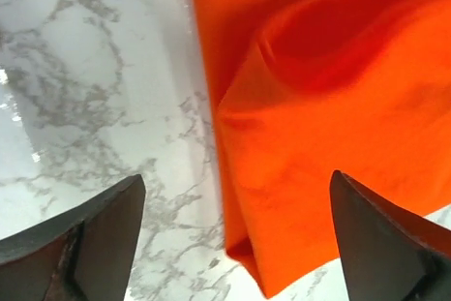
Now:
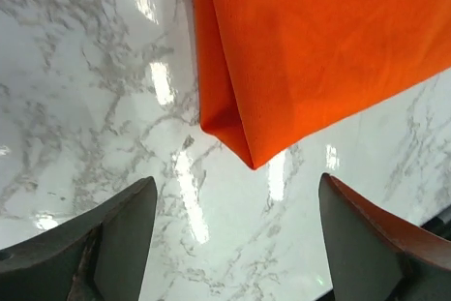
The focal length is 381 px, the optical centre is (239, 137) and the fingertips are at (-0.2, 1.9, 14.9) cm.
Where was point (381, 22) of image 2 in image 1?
[391, 168]
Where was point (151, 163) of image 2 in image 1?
[181, 280]
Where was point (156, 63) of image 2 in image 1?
[186, 207]
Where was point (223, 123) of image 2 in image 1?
[243, 251]
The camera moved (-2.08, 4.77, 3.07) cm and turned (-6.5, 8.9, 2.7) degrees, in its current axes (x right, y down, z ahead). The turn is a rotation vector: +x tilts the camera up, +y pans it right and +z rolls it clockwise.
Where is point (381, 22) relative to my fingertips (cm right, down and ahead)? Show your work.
In image 1: (391, 168)
Lens distortion: small
Corrected for the turn = (391, 168) rotated by (6.5, -8.9, -2.7) degrees = (326, 119)
Disparity in y = 119 − 22 = 97 px
Pixels from centre = 119 − 137 = -18 px
Depth = (focal length × move down − pixels from centre × move ahead) / disparity = (381 × 4.77 − (-18) × 3.07) / 97 = (1817.37 − (-55.26)) / 97 = 1872.63 / 97 = 19.3 cm
Right of the camera = (x − centre x) × depth / focal length = (381 − 239) × 19.3 / 381 = 7.2 cm
Down from the camera = (y − centre y) × depth / focal length = (22 − 137) × 19.3 / 381 = -5.8 cm
Offset = (right, down, depth) − fingertips = (7.2, -5.8, 19.3) − (-0.2, 1.9, 14.9) = (7.4, -7.7, 4.4) cm
Would the fingertips close on that exact spot? no
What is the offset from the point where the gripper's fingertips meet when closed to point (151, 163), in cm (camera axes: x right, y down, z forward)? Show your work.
In image 1: (181, 280)
Lens distortion: small
Corrected for the turn = (181, 280) rotated by (6.5, -8.9, -2.7) degrees = (128, 240)
Disparity in y = 240 − 163 = 77 px
Pixels from centre = 240 − 137 = 103 px
Depth = (focal length × move down − pixels from centre × move ahead) / disparity = (381 × 4.77 − 103 × 3.07) / 77 = (1817.37 − 316.21) / 77 = 1501.16 / 77 = 19.5 cm
Right of the camera = (x − centre x) × depth / focal length = (151 − 239) × 19.5 / 381 = -4.5 cm
Down from the camera = (y − centre y) × depth / focal length = (163 − 137) × 19.5 / 381 = 1.3 cm
Offset = (right, down, depth) − fingertips = (-4.5, 1.3, 19.5) − (-0.2, 1.9, 14.9) = (-4.3, -0.6, 4.6) cm
Would the fingertips close on that exact spot? no
